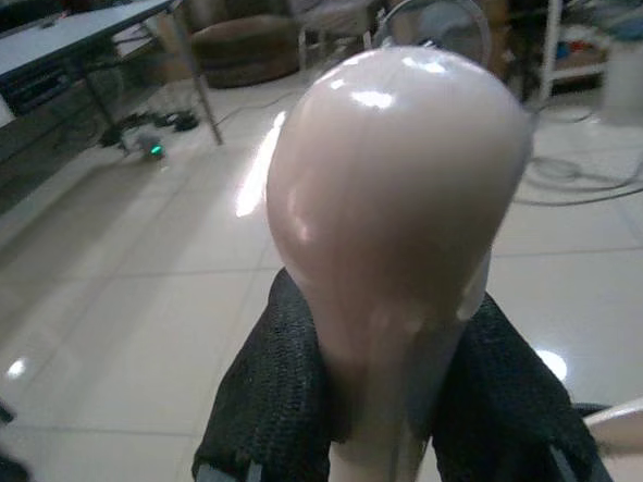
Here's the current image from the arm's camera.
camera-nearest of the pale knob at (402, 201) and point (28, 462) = pale knob at (402, 201)
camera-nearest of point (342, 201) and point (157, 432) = point (342, 201)
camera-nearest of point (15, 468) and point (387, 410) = point (387, 410)
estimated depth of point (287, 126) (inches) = 3
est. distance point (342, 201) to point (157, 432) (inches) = 39
